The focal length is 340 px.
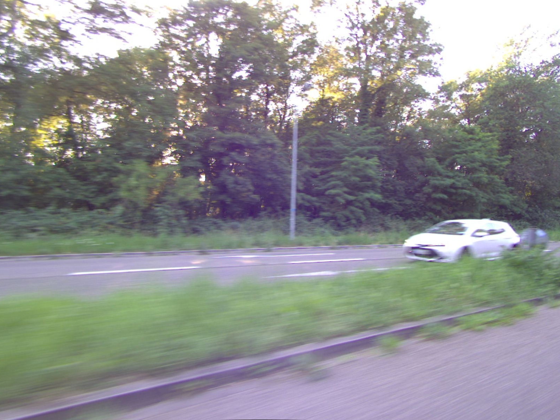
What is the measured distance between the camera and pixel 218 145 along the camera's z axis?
62.2ft

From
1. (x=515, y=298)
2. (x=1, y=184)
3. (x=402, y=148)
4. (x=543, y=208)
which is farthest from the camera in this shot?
(x=543, y=208)

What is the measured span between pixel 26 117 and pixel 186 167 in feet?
25.7

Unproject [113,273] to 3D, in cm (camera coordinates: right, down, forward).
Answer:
(-390, 142, 788)

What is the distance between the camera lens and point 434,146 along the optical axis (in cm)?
3260

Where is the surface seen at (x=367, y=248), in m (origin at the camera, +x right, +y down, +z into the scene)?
(3.89, 1.66, 15.67)

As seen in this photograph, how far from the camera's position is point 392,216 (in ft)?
90.5

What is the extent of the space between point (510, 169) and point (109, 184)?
124ft

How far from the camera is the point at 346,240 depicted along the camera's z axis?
1715cm

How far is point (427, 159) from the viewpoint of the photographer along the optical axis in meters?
27.2

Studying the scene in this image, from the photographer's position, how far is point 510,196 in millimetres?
35745

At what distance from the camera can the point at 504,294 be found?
6.08 meters

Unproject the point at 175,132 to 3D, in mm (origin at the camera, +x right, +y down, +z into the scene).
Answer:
(-5750, -4073, 18612)

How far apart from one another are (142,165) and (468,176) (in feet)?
81.3

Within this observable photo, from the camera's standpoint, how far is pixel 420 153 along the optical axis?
101ft

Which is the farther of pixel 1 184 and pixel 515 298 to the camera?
pixel 1 184

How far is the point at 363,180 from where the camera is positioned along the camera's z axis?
23968 mm

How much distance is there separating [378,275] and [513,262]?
3.51m

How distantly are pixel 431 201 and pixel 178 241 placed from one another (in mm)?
23036

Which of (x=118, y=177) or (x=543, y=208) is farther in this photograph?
(x=543, y=208)

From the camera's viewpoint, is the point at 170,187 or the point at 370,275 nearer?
the point at 370,275

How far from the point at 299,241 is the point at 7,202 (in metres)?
14.2

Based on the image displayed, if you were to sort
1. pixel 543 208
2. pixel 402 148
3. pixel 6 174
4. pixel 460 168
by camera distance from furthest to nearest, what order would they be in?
pixel 543 208
pixel 402 148
pixel 460 168
pixel 6 174
